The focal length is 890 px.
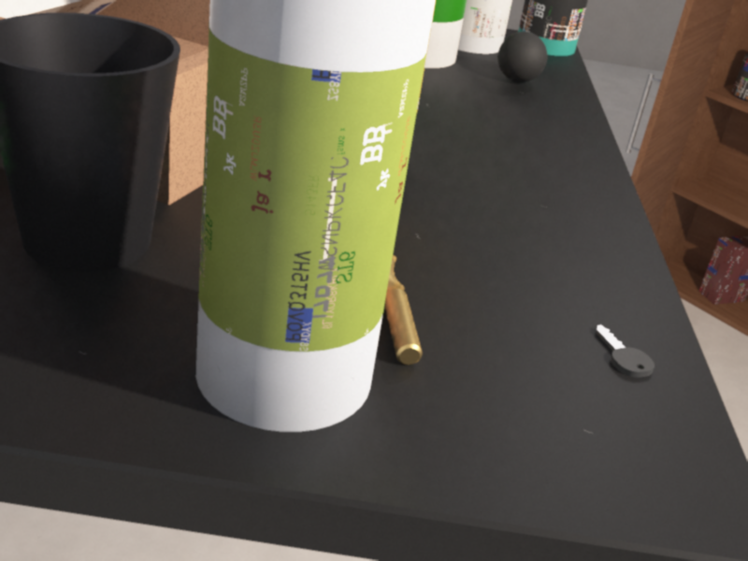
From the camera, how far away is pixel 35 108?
1.252 ft

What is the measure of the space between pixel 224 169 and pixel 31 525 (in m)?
1.202

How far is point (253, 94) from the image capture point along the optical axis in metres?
0.290

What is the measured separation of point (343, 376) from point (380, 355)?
0.192 feet

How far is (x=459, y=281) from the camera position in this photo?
0.477 m

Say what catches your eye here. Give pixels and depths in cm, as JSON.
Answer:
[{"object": "key", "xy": [626, 356], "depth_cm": 43.2}, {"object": "ball", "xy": [522, 56], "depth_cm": 75.6}]

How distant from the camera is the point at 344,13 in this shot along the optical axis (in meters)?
0.272

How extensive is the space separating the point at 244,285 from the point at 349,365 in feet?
0.183

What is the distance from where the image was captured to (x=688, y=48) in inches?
69.58

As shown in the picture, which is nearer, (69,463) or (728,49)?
(69,463)

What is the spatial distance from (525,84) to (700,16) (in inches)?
45.02

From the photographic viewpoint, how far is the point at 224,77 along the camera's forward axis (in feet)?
0.969

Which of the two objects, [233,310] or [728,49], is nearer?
[233,310]

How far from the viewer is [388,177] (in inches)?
12.42

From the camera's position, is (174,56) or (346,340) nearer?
(346,340)

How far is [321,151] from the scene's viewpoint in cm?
29.5

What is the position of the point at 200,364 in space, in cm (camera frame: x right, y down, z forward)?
(-7.1, 3.4, 36.7)

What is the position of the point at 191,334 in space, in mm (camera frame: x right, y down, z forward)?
(-83, 24, 405)
